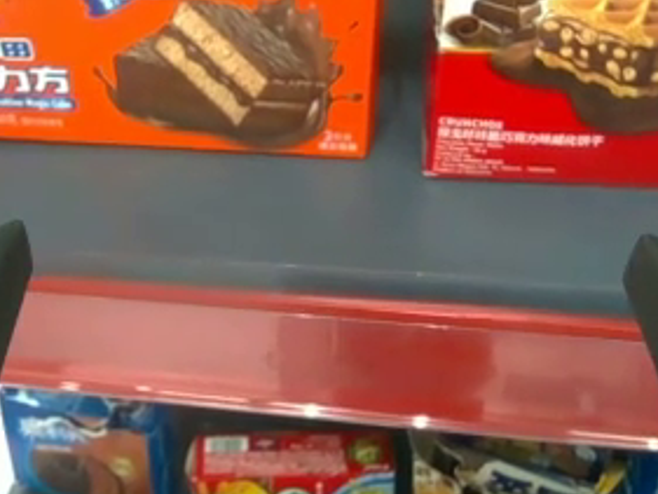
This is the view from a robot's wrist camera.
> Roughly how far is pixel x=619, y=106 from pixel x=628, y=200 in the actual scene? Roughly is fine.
About 0.03 m.
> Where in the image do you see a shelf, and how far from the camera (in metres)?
x=218, y=326, 0.24 m
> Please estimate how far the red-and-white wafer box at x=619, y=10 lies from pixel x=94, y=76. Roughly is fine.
About 0.17 m.
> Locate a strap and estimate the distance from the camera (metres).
No strap visible.
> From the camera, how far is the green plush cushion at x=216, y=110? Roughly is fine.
No green plush cushion in this image.
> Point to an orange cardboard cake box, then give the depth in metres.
x=113, y=10, 0.26 m
